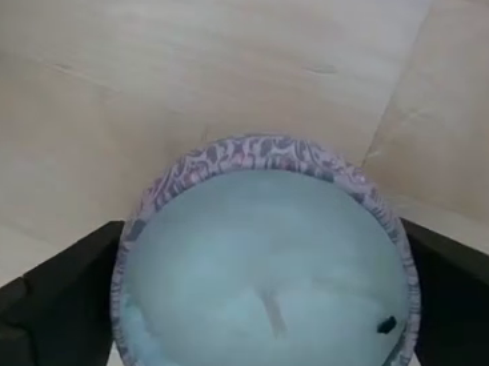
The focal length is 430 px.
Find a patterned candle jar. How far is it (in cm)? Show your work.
Position in the image: (265, 298)
Endpoints: (116, 264), (412, 264)
Span in the image = 412 - 116 = 296 px
True span ~ 5.6 cm
Distance = focal length * true span / span in the image = 430 * 5.6 / 296 = 8.1 cm
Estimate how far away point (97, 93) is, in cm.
12.1
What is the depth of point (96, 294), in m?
0.083
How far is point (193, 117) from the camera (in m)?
0.118
